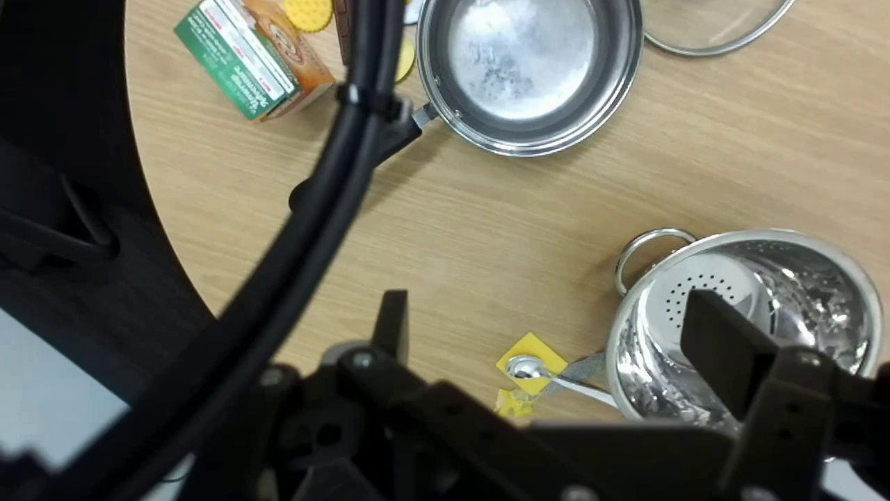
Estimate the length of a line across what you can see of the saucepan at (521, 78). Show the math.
Physical span ≈ 17.3 cm
Endpoints: (421, 78), (633, 78)
Span in the image = 633 − 421 = 212 px
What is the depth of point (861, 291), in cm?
43.9
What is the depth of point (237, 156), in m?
0.552
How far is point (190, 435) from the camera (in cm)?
8.5
